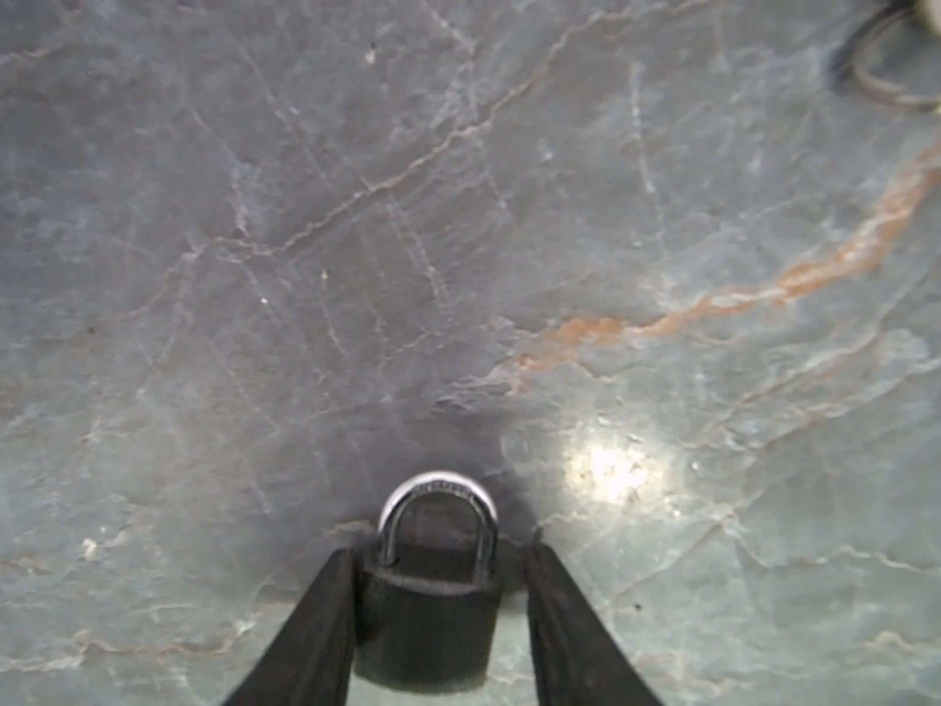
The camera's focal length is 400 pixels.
Picture a shutter sliding down over the image from the top. Which gets covered first: the steel shackle at pixel (437, 481) or the padlock at pixel (429, 592)?
A. the steel shackle
B. the padlock
A

Which side of the photo, top or bottom, should a crop start from so that the steel shackle at pixel (437, 481) disappears before the padlock at pixel (429, 592)?
A. top
B. bottom
A

